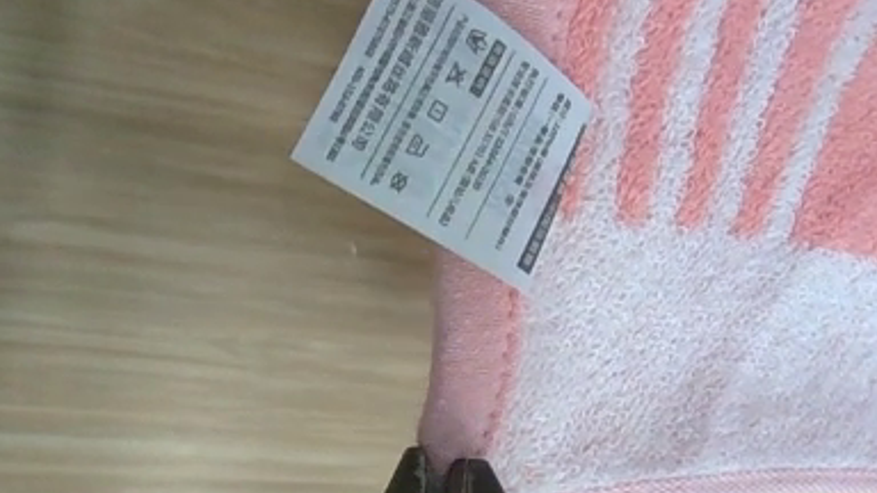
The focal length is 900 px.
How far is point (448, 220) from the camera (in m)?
0.152
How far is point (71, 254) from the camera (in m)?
0.162
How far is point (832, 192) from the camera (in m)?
0.189
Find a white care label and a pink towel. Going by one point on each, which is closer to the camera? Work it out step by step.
White care label: at (448, 124), depth ~ 14.6 cm
Pink towel: at (873, 238), depth ~ 19.7 cm
Comparison: 14.6 < 19.7
Answer: white care label
